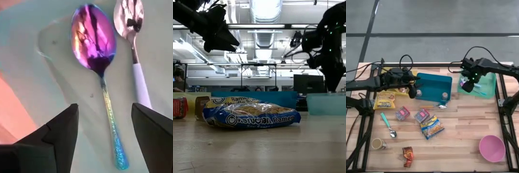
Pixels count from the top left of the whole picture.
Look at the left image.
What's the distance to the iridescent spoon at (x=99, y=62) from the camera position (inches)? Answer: 6.1 in from the camera.
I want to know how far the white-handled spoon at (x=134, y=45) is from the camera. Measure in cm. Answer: Maybe 16.0 cm.
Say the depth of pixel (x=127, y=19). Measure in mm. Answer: The camera is 149 mm from pixel (x=127, y=19).
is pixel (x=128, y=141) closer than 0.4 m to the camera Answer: yes
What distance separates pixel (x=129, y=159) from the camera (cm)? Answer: Estimated at 20.5 cm.
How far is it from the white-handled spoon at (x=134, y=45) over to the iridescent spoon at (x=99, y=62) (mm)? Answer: Looks like 41 mm.
